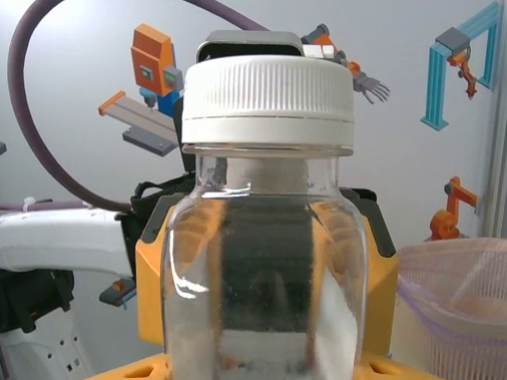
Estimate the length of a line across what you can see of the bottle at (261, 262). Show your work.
Actual span ≈ 4.1 cm
Edge pixels: (162, 262), (366, 262)
Span in pixels = 366 − 162 = 204 px
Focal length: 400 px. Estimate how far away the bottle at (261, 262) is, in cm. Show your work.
Distance = focal length × actual span ÷ span in pixels = 400 × 4.1 ÷ 204 = 8.0 cm
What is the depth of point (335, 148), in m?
0.082
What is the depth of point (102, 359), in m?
0.788
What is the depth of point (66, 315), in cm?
42.3
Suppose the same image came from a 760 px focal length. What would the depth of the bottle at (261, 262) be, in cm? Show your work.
Distance = focal length × actual span ÷ span in pixels = 760 × 4.1 ÷ 204 = 15.3 cm
